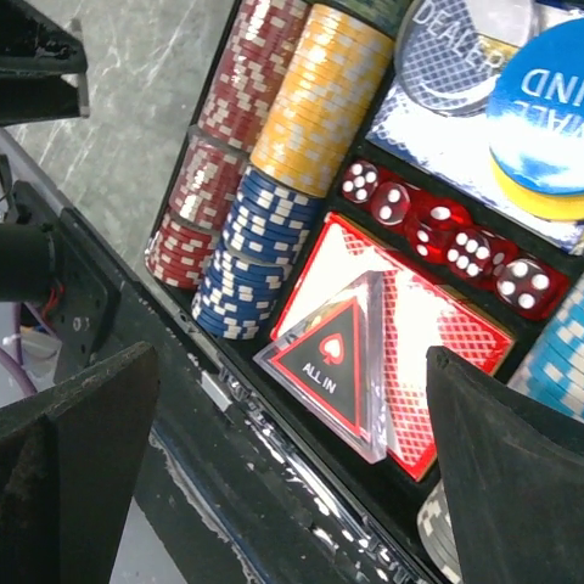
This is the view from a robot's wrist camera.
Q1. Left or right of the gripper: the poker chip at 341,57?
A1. Right

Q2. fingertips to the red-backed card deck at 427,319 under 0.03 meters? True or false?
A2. False

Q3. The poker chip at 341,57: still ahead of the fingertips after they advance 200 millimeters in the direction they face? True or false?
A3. False

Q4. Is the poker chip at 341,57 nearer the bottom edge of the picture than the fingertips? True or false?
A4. False

